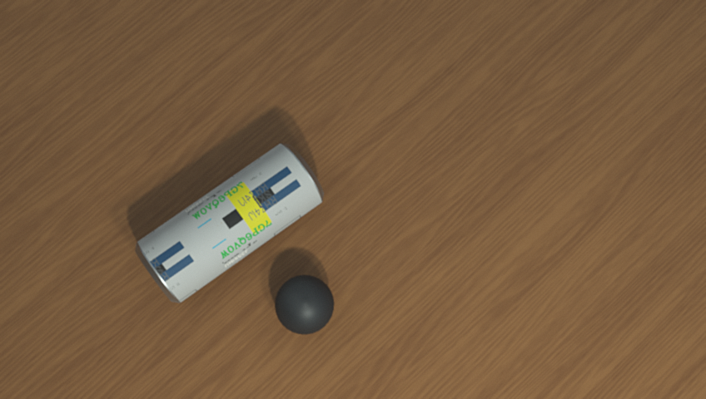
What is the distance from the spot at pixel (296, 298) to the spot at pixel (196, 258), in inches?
2.9
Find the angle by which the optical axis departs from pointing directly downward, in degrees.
13
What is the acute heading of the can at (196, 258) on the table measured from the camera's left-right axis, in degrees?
37
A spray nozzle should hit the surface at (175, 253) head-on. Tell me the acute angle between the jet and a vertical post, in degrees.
3
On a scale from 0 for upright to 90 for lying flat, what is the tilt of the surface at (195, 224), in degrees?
72
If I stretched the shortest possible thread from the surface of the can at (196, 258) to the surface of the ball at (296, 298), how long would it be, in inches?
1.3
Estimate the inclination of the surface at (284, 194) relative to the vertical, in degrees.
67
